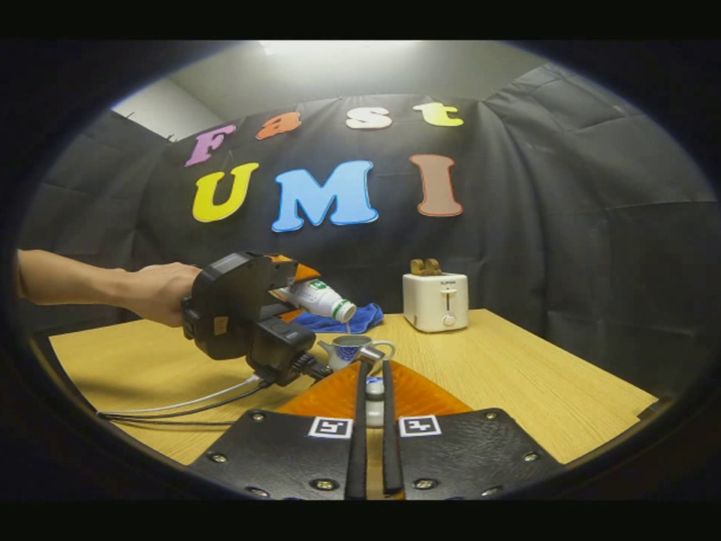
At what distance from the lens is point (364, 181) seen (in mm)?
747

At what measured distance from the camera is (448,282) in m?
0.501

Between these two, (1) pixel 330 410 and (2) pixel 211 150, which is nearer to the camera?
(1) pixel 330 410

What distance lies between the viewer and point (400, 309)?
757 mm

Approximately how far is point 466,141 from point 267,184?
0.830m

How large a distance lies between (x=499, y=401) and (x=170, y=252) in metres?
1.245

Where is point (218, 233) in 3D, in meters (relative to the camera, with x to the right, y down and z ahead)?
(-0.585, -0.189, 0.788)

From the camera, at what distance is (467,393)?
0.749 feet

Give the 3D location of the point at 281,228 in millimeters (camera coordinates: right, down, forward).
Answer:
(-284, -178, 774)

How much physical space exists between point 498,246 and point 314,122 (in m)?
0.948

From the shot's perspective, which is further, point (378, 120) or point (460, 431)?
point (378, 120)

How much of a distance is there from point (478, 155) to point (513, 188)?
203mm

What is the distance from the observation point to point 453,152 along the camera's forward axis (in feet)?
2.325

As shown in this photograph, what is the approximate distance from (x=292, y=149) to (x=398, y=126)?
1.462 ft

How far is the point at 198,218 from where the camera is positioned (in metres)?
0.794

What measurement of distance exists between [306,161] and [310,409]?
901 millimetres

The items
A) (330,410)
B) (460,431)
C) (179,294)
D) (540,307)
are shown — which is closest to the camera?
(460,431)

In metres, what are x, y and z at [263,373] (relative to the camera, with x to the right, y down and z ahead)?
(-0.105, 0.124, 0.205)

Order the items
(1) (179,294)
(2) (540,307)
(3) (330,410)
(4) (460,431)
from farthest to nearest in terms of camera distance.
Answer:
1. (2) (540,307)
2. (1) (179,294)
3. (3) (330,410)
4. (4) (460,431)

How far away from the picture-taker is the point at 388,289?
0.753 metres

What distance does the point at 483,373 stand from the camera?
273 mm

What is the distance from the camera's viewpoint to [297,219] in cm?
76.9

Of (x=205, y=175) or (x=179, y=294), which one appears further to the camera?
(x=205, y=175)
